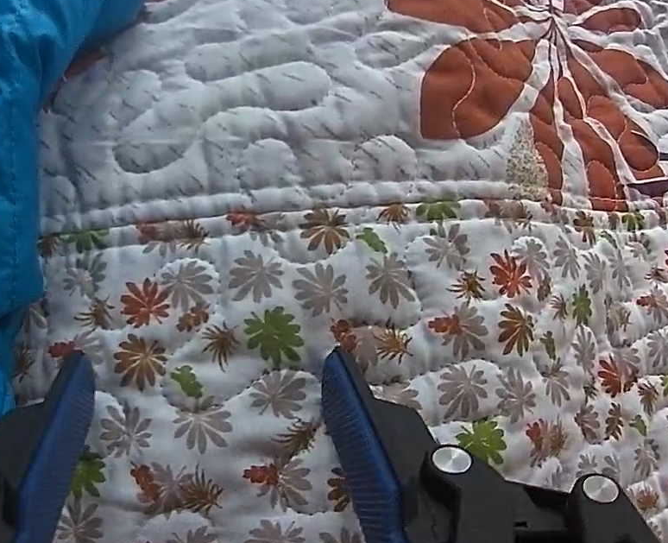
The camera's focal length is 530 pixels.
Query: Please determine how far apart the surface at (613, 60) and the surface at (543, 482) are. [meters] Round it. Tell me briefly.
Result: Straight line: 0.19 m.
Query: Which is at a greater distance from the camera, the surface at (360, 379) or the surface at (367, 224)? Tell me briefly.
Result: Probably the surface at (367, 224).
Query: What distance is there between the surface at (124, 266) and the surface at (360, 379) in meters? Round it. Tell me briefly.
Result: The distance is about 0.07 m.
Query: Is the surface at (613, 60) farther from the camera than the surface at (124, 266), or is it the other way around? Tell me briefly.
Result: The surface at (613, 60), it's more distant.
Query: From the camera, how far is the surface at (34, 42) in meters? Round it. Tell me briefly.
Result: Roughly 0.11 m.
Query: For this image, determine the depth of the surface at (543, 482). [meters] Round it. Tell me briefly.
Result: Approximately 0.14 m.
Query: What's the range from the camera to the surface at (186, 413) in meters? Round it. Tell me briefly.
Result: 0.12 m from the camera.
